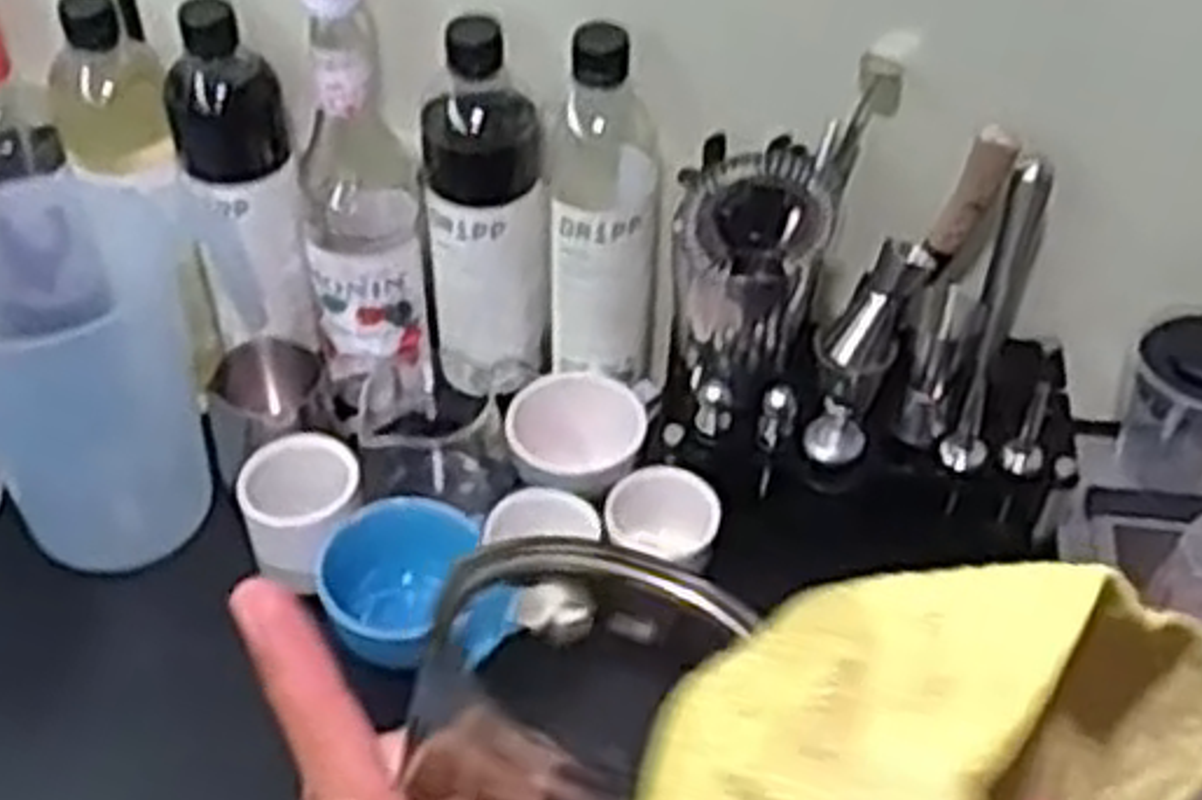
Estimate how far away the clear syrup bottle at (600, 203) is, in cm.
84.5
